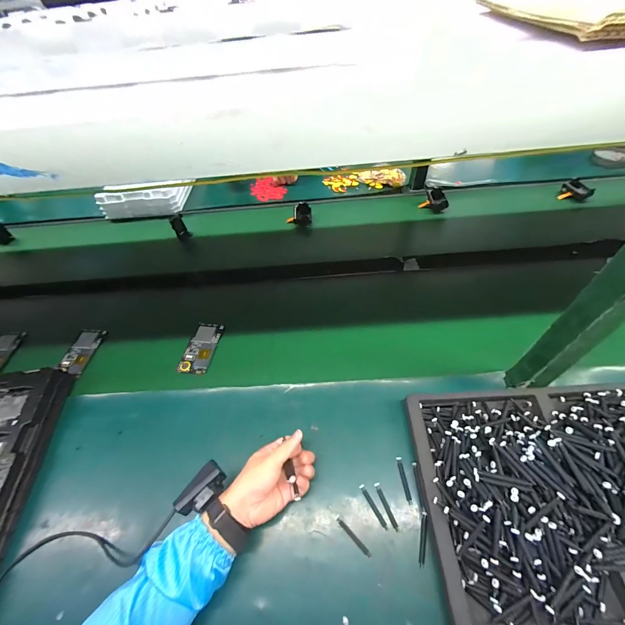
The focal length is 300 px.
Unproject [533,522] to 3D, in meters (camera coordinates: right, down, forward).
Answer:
(0.273, 0.260, 0.367)

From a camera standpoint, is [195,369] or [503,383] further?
[195,369]

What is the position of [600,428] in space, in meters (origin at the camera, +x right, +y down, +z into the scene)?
(0.394, 0.159, 0.406)

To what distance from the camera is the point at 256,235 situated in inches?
35.65

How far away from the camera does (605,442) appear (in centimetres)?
38.5

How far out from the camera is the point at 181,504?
396 millimetres

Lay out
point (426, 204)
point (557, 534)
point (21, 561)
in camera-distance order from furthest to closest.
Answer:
point (426, 204) > point (21, 561) > point (557, 534)

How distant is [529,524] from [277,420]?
383mm

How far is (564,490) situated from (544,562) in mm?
88

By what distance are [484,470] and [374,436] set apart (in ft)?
0.532

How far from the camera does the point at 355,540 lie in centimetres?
42.2

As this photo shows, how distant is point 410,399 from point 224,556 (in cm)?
34.8

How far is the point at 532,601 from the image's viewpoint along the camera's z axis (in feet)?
1.163

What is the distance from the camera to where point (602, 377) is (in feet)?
1.657

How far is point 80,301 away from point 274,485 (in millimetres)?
915

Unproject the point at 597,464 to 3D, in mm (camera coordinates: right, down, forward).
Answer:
(359, 192, 375)

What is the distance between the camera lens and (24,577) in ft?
1.415

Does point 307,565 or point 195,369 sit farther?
point 195,369

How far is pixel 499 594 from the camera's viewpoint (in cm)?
36.2

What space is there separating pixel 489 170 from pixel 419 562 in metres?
1.559

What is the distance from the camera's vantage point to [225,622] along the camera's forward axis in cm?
38.4

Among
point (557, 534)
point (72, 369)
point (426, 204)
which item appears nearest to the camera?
point (557, 534)

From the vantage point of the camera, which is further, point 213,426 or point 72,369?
point 72,369
